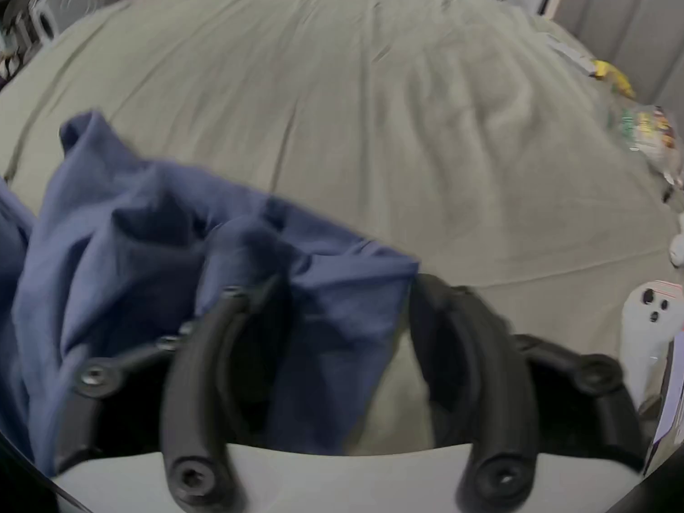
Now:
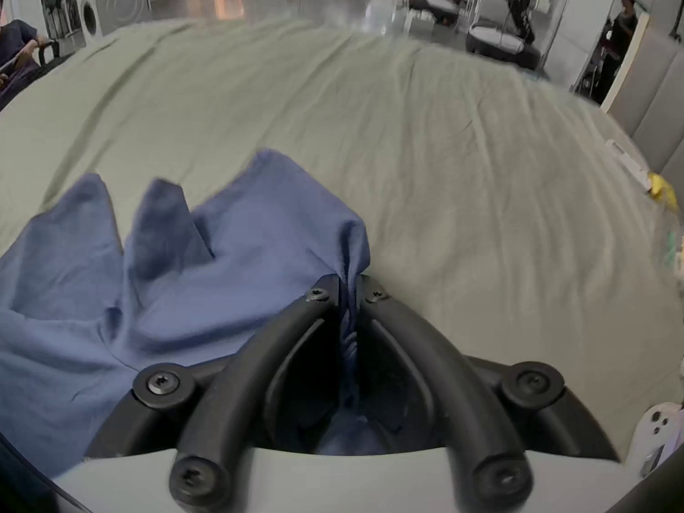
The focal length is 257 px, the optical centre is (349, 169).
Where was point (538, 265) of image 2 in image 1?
[412, 98]
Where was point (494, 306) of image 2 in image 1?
[347, 124]
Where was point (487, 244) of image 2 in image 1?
[348, 81]
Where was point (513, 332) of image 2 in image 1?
[369, 147]
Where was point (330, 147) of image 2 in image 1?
[222, 43]
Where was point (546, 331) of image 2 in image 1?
[420, 152]
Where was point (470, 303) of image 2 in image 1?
[318, 121]
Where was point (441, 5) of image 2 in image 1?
out of view
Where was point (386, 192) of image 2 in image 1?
[258, 59]
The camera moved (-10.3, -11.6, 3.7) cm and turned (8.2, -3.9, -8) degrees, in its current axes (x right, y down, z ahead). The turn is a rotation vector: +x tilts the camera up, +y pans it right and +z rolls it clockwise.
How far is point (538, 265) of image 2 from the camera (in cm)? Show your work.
Same point in image 1: (412, 98)
Lens distortion: too large to triangulate
Estimated depth ≈ 19.4 cm
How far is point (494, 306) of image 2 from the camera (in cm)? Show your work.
Same point in image 1: (347, 124)
Lens distortion: too large to triangulate
Estimated depth ≈ 16.8 cm
